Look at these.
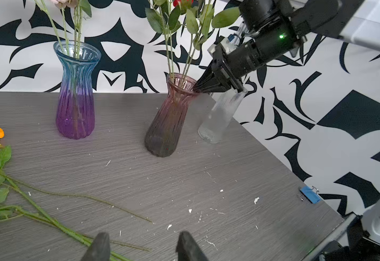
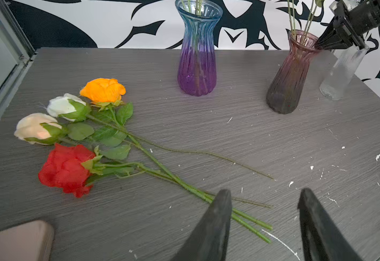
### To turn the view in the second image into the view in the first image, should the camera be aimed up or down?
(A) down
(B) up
(B)

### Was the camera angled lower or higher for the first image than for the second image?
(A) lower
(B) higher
(B)

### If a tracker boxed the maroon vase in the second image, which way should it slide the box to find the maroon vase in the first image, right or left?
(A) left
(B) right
(A)

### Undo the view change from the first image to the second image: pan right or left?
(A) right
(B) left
(A)

